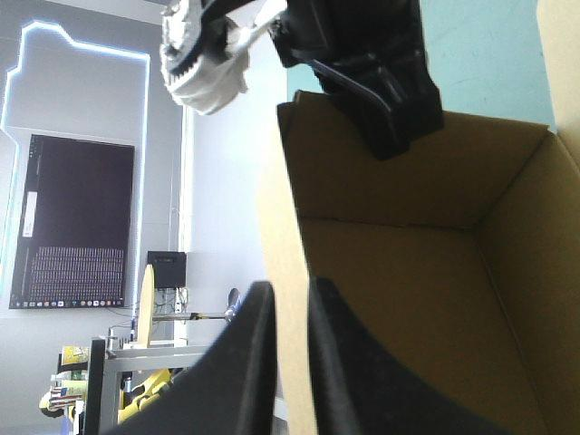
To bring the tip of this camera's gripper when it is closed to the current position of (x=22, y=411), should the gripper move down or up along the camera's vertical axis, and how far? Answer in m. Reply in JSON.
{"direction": "down", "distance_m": 1.629}

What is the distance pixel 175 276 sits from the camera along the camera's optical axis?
4059mm

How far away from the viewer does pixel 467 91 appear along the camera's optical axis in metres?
0.389

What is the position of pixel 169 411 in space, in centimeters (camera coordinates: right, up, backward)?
(-1.7, -3.1, -6.4)

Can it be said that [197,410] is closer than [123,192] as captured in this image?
Yes

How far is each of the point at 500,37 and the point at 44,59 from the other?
4.301 metres

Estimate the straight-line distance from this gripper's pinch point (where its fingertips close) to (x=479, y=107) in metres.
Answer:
0.317

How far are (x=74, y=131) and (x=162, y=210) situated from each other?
1.012 metres

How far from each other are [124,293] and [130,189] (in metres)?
0.929

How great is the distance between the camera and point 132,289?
156.56 inches

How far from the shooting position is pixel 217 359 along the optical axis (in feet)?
0.262

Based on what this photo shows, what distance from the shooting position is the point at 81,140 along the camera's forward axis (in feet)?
13.119

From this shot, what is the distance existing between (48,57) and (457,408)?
14.819 feet

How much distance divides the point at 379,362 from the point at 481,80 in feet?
1.163

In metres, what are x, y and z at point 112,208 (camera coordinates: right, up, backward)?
(-1.564, -0.123, -4.062)

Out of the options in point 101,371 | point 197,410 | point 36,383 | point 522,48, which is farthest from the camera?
point 36,383

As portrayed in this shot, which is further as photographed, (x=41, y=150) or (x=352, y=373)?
(x=41, y=150)

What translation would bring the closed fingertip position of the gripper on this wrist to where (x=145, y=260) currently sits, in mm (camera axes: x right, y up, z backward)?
(-1262, -555, -3907)

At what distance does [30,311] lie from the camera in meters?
3.659

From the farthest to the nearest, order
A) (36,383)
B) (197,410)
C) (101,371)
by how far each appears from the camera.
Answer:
1. (36,383)
2. (101,371)
3. (197,410)

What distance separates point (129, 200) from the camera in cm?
411.6

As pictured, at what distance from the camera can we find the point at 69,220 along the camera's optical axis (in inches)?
154.76

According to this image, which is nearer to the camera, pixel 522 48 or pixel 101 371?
pixel 522 48

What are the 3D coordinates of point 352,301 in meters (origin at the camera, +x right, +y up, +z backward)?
(0.042, -0.067, -0.284)

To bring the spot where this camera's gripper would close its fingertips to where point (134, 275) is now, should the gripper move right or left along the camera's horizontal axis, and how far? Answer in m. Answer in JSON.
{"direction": "left", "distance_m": 1.347}

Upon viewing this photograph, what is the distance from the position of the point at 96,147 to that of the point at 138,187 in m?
0.508

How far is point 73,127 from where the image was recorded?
3942 millimetres
